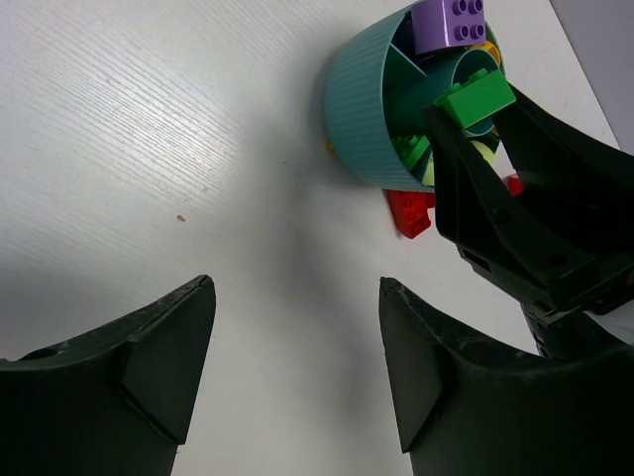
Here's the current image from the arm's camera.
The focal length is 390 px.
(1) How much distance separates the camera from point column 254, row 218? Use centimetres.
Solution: 33.3 cm
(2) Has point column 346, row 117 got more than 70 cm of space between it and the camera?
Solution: no
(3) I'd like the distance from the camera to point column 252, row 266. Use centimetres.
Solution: 33.9 cm
